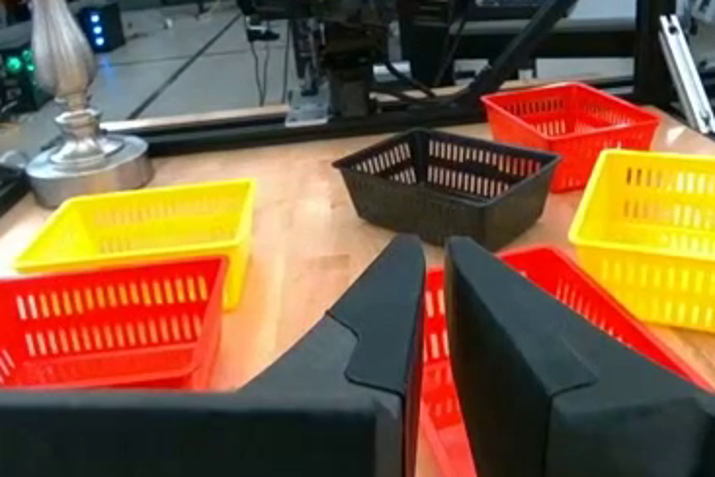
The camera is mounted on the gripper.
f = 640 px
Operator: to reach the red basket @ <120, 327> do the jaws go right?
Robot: No.
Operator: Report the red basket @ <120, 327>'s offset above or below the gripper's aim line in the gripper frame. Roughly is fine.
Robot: The up/down move of the end effector in its own frame that lines it up with the red basket @ <120, 327> is 17 centimetres down.
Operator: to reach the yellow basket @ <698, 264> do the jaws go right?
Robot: Yes.
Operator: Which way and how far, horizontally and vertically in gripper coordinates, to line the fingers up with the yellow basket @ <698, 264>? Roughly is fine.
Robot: The gripper should go 17 centimetres right and 11 centimetres down.
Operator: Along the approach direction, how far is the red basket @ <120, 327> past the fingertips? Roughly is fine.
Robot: Roughly 23 centimetres ahead of the tips.
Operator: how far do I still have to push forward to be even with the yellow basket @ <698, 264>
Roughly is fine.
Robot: About 20 centimetres, forward only.
